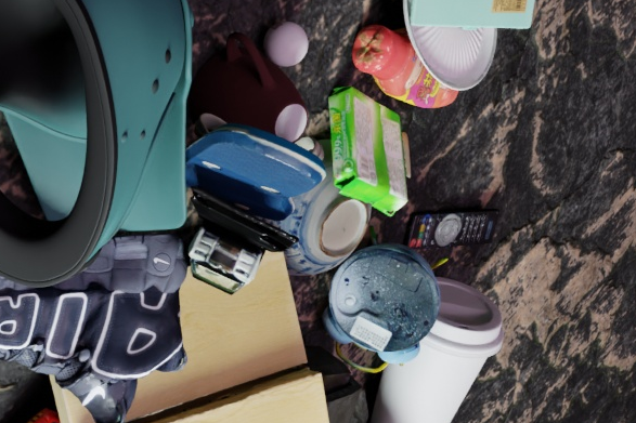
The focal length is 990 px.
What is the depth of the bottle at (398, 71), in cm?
99.8
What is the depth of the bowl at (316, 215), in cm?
100.6
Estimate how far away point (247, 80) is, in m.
0.818
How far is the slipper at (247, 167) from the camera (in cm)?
79.4
